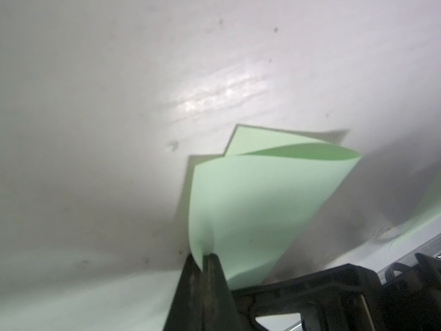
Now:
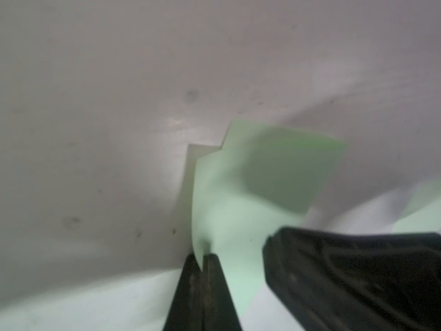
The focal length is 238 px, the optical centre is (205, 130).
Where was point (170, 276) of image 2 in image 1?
hidden
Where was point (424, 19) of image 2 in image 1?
[429, 14]
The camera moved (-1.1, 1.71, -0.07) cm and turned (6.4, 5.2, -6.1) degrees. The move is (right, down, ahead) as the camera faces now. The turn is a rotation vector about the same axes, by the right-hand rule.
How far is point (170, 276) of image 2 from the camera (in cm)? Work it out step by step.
Same point in image 1: hidden, so can't triangulate
Depth ~ 10.0 cm
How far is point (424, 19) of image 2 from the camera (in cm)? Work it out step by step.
Same point in image 1: (429, 14)
Lens distortion: small, but non-square pixels can throw off triangulation
Depth ~ 7.7 cm
